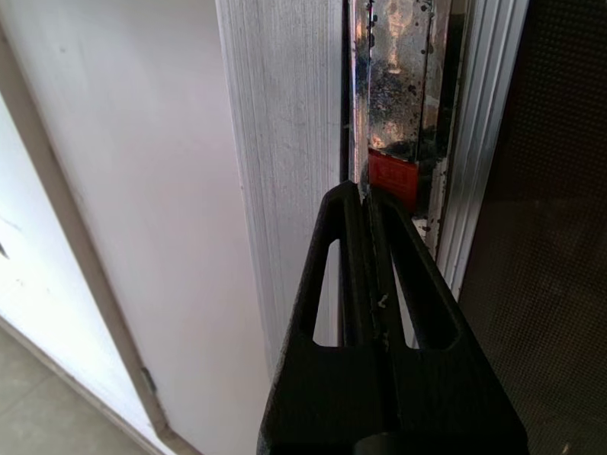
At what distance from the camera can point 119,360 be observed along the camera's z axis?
110.5cm

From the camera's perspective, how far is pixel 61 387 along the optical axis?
66.31 inches

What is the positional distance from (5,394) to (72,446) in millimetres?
338

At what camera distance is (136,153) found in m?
0.615

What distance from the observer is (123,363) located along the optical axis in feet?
3.633

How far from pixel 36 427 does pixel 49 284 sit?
0.792 m

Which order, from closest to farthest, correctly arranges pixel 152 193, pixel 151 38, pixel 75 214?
pixel 151 38 → pixel 152 193 → pixel 75 214

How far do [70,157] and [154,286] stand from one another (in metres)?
0.238

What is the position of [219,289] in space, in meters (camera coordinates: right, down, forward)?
(-0.116, 0.084, 0.687)

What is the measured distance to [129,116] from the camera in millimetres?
579

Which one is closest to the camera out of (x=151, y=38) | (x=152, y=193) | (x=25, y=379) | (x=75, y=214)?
(x=151, y=38)

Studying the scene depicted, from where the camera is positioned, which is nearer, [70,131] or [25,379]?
[70,131]

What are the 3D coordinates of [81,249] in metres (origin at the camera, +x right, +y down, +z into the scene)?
(-0.400, 0.039, 0.901)

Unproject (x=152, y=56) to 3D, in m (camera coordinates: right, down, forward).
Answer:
(-0.151, -0.172, 0.493)

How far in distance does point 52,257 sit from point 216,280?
1.485ft

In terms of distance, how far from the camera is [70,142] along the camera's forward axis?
70.9cm

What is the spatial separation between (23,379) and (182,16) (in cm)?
169.2

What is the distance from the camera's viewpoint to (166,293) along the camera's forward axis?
2.638 feet

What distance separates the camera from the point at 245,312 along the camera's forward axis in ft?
2.232

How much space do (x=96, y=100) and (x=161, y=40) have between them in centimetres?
17.4

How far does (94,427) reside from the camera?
158.3 centimetres

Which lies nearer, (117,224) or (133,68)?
(133,68)

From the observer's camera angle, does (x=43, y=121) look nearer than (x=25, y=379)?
Yes
